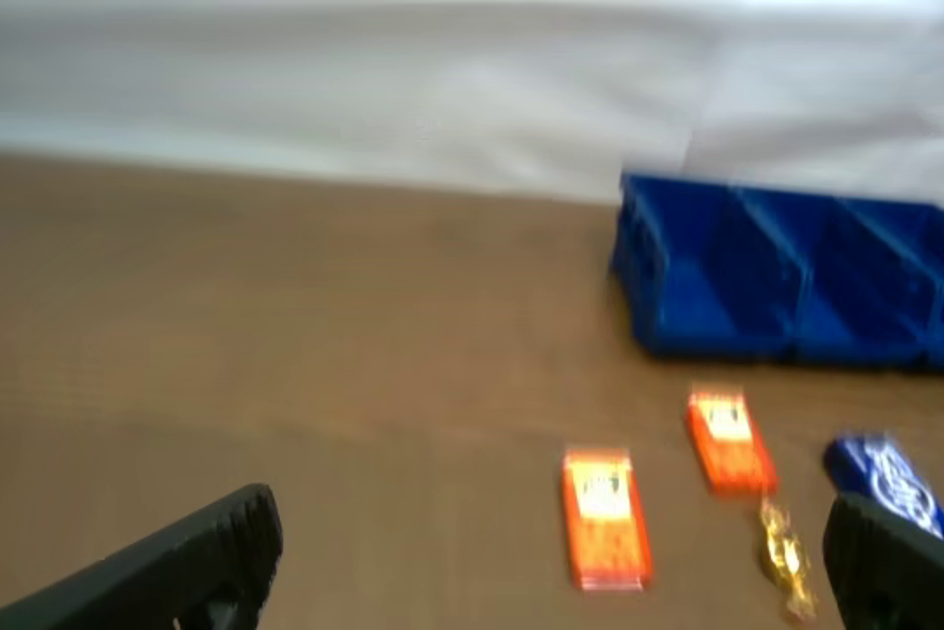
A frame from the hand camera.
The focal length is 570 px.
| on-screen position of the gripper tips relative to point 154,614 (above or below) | Above. |
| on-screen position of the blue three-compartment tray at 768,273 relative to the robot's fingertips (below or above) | Above. |
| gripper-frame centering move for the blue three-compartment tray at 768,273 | Right: 14 cm / down: 8 cm. |
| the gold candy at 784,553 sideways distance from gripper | Right: 11 cm. |
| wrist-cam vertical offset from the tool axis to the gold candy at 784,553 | Down: 16 cm. |
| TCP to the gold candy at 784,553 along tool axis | 14 cm. |
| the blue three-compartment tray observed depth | 41 cm. |
